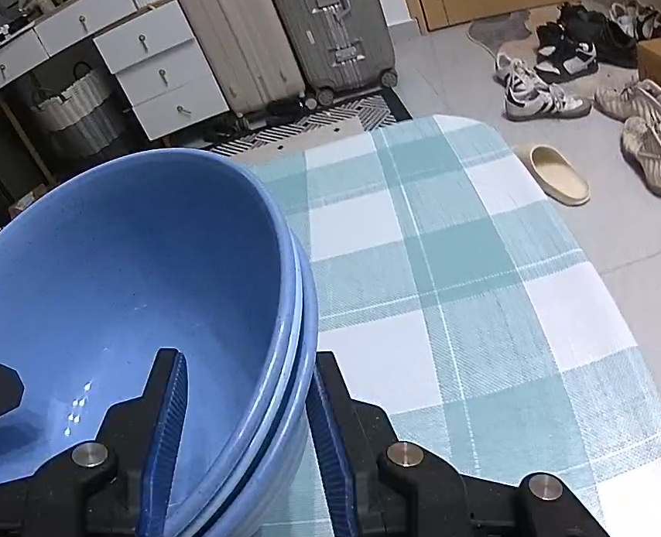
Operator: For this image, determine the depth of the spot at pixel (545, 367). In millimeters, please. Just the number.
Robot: 291
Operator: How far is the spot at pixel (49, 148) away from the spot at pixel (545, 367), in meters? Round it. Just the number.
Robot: 2.41
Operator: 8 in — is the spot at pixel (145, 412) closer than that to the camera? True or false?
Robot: True
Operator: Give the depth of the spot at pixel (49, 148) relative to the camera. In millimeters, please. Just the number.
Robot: 2023
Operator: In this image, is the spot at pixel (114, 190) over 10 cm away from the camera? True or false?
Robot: True
